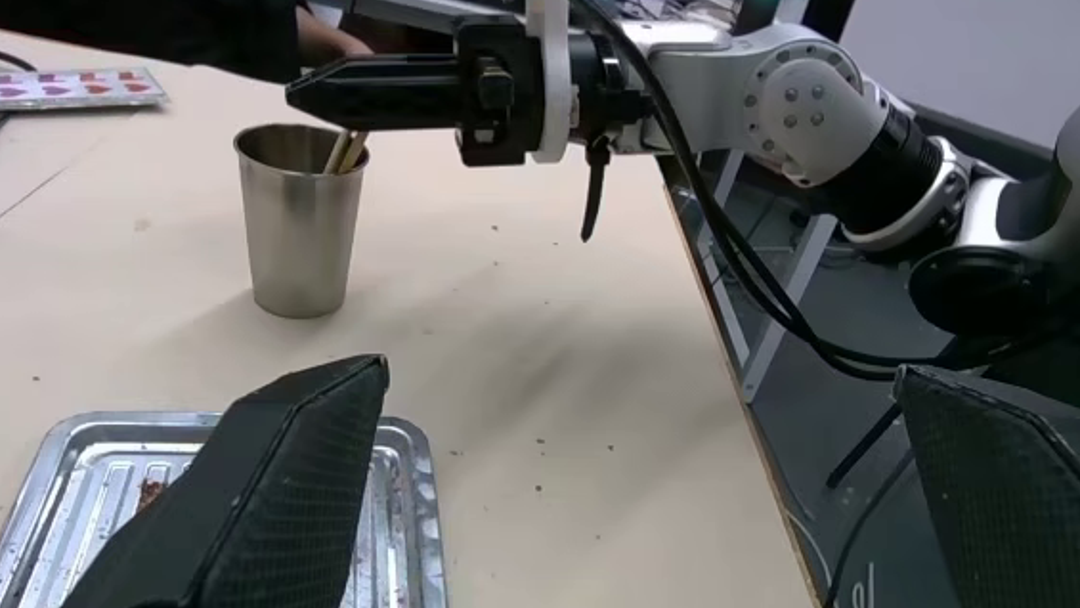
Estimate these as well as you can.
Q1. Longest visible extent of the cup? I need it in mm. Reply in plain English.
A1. Roughly 102 mm.

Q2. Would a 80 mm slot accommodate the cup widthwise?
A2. Yes

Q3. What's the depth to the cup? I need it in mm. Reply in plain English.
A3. 354 mm.

